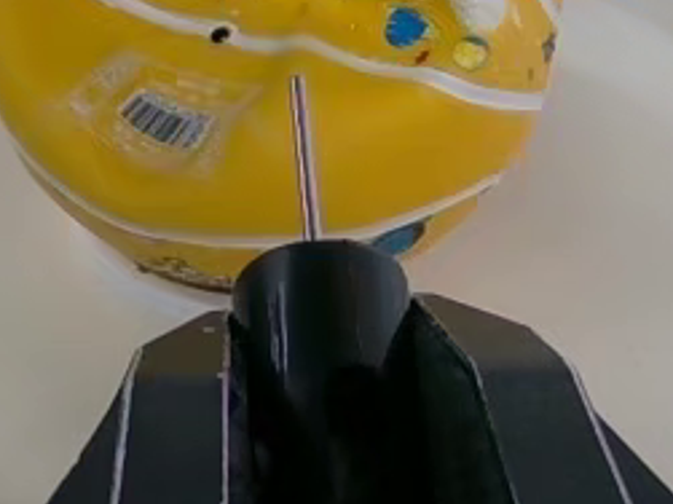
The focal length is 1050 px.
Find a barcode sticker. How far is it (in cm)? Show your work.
Position in the image: (156, 119)
Edges: (125, 106), (205, 137)
Span in the image = √((205 − 125)² + (137 − 106)²) = 86 px
Physical span ≈ 2.3 cm
Distance = focal length × physical span ÷ span in the image = 1050 × 2.3 ÷ 86 = 28.1 cm
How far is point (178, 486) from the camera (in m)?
0.068
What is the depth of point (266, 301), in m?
0.095
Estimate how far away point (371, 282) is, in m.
0.094
